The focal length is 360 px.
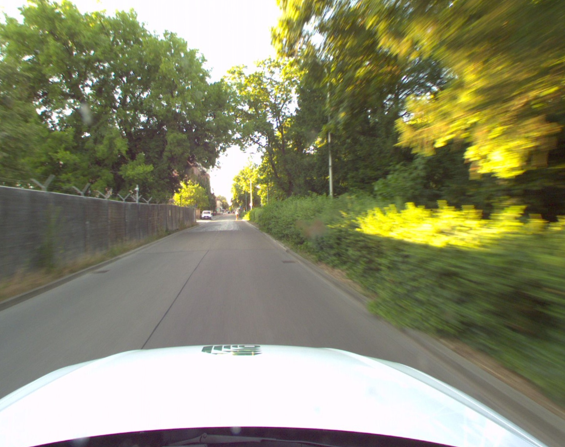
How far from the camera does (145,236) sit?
19.0m

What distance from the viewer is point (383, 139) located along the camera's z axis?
15.8 meters

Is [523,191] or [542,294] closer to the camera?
[542,294]

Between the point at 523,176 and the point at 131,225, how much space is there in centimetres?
1483

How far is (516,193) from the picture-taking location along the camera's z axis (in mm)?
8283

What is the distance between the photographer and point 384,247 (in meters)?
6.07

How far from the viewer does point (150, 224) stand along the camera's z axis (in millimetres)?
20356

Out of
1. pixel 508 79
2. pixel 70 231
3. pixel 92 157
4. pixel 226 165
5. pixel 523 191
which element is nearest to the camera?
pixel 508 79

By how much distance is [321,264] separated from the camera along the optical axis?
1011 cm

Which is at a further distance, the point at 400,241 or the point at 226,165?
the point at 226,165

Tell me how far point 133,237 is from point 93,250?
5436 millimetres

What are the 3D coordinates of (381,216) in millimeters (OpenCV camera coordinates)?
(1910, -149, 7598)

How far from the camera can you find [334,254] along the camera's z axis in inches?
379

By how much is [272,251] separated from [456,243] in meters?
10.2

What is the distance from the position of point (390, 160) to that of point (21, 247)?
13016mm

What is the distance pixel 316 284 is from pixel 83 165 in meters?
17.5

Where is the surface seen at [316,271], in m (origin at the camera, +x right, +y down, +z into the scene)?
(0.74, 1.16, 9.14)

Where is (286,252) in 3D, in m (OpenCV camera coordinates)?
(0.04, 1.06, 13.79)

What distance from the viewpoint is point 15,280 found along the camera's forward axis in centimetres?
687

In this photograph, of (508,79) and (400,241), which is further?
(400,241)

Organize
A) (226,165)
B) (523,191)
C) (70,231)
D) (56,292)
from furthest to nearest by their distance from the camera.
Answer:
1. (226,165)
2. (70,231)
3. (523,191)
4. (56,292)

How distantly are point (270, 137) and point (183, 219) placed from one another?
1423 cm

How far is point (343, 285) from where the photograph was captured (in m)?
7.13
